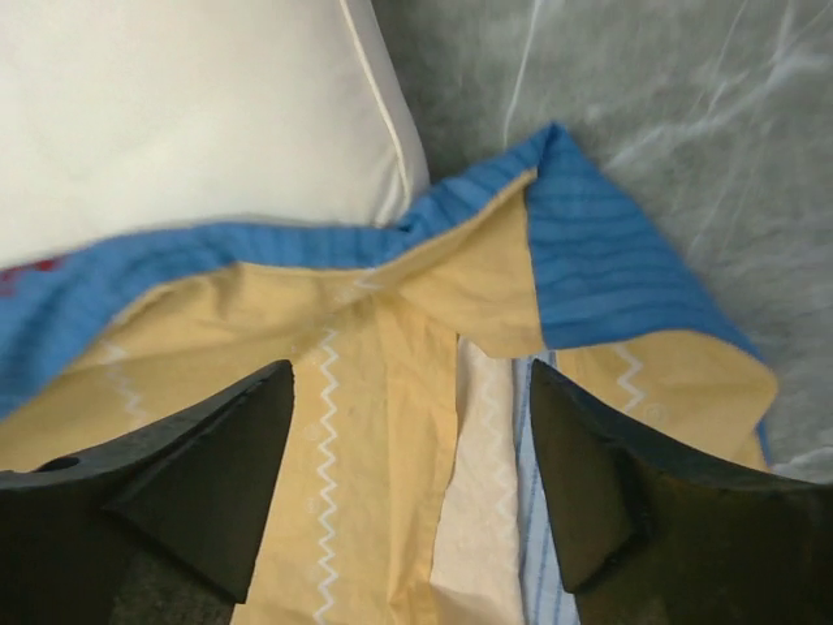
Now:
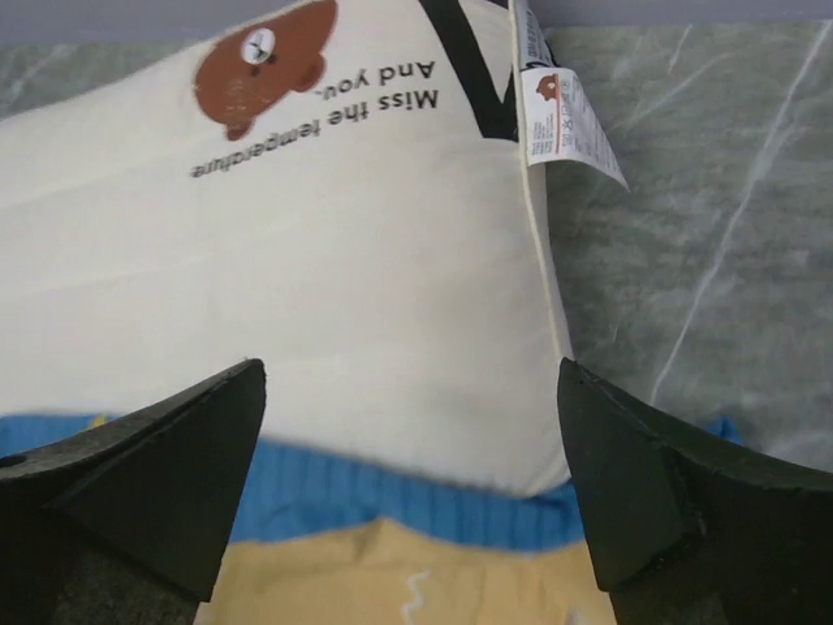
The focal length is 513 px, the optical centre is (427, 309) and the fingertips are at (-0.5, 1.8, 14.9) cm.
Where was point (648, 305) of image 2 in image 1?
[487, 41]
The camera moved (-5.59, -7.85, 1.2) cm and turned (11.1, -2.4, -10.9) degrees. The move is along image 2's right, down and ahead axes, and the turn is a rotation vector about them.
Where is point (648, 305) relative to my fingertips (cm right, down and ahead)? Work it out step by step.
Match in image 1: (487, 41)
Lens distortion: small
With the camera's turn undone = (487, 41) rotated by (-11.1, 2.4, 10.9) degrees = (541, 172)
Disparity in y = 172 − 305 = -133 px
Pixels from centre = 172 − 309 = -137 px
Depth = (focal length × move down − pixels from centre × move ahead) ÷ disparity = (513 × (-7.85) − (-137) × 1.2) ÷ (-133) = (-4027.05 − (-164.4)) ÷ (-133) = -3862.65 ÷ (-133) = 29.0 cm
Right of the camera ≈ 12.7 cm
Down from the camera ≈ -0.3 cm
From the fingertips = (right, down, depth) − fingertips = (12.7, -0.3, 29.0) − (-0.5, 1.8, 14.9) = (13.2, -2.1, 14.1) cm
Between the fingers? no
